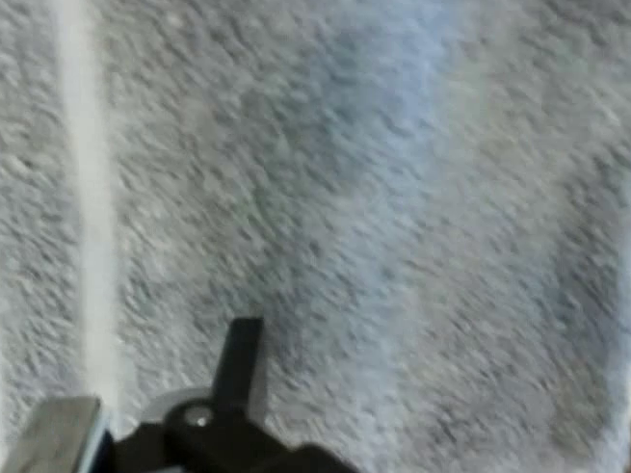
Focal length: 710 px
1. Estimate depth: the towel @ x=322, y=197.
Looks like 178 millimetres.
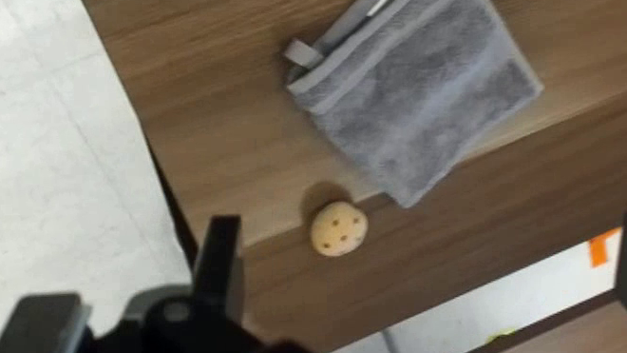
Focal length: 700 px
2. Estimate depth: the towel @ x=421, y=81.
Looks like 603 millimetres.
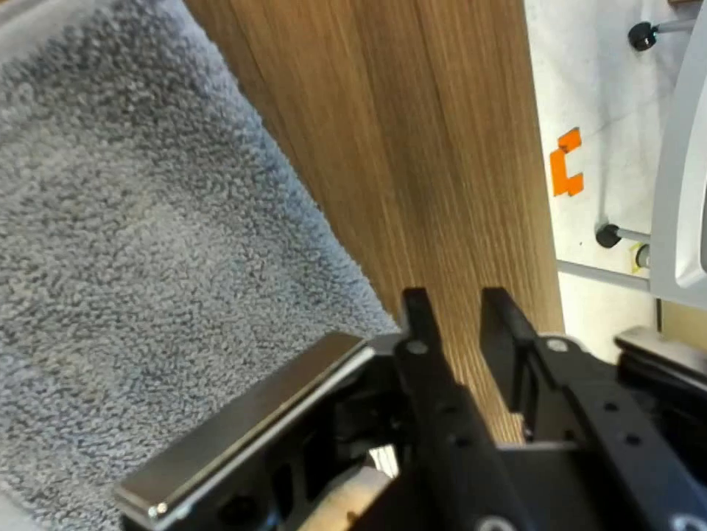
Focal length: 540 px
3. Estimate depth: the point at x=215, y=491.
Looks like 84 millimetres.
